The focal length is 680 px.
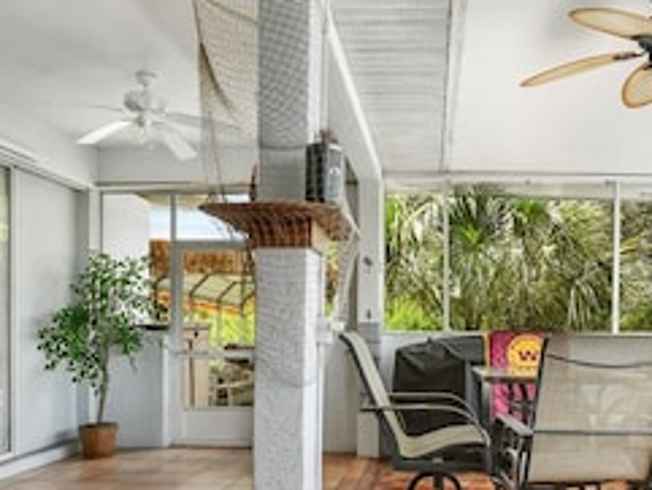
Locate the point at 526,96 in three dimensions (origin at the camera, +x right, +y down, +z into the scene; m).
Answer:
(1.25, -0.89, 4.17)

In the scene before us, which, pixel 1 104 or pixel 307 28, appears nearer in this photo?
pixel 307 28

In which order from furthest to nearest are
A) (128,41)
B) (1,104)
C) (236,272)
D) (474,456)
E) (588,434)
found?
(236,272)
(1,104)
(128,41)
(474,456)
(588,434)

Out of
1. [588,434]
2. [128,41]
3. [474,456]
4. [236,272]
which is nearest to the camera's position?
[588,434]

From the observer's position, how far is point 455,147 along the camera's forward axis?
529 cm

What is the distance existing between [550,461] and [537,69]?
236cm

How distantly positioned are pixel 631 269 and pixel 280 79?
16.8 feet

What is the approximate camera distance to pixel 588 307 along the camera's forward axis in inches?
237

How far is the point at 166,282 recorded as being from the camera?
6.16 meters

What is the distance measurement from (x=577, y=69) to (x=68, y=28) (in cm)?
258

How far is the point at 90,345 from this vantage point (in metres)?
5.57

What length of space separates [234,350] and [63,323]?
52.1 inches

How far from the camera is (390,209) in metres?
6.73

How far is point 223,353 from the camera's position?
19.6 feet

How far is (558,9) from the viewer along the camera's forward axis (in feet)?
10.2

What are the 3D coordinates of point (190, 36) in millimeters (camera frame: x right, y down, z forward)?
(-662, -1051, 3883)

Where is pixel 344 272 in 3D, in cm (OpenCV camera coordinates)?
(13, 17, 376)

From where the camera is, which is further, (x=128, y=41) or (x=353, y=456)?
(x=353, y=456)

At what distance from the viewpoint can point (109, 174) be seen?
6181 millimetres

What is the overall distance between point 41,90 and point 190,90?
96cm

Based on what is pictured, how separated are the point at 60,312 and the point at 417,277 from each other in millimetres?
3057

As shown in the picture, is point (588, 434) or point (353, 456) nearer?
point (588, 434)

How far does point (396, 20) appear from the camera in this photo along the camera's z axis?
3.03 metres
